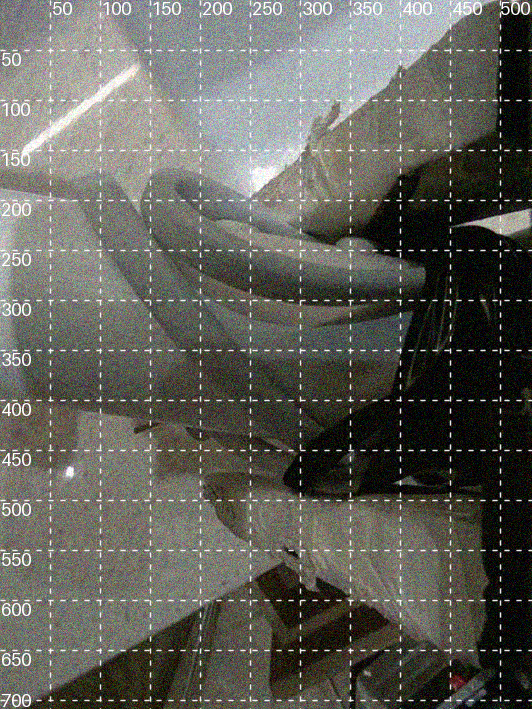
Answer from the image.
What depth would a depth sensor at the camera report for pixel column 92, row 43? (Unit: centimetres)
Depth: 28.5 centimeters.
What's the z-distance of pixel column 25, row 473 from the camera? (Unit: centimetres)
27.8 centimeters from the camera.
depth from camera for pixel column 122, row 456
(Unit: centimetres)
It's about 27.3 centimeters away.
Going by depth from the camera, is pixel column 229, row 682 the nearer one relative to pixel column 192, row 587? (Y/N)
N
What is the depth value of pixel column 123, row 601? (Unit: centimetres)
Its depth is about 27.4 centimeters.
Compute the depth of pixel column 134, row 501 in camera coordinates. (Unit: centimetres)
Maybe 27.3 centimeters.
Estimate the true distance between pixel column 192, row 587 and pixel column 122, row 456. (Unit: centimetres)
Roughly 7.7 centimeters in a straight line.
